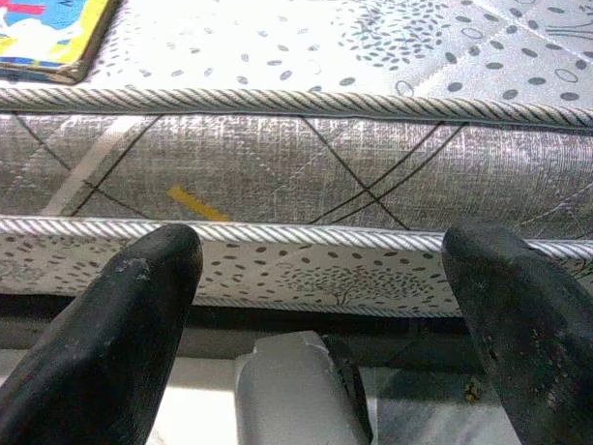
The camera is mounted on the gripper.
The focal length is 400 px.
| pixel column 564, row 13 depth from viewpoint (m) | 0.21 |
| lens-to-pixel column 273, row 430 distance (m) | 0.19 |
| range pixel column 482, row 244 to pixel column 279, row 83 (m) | 0.14 |
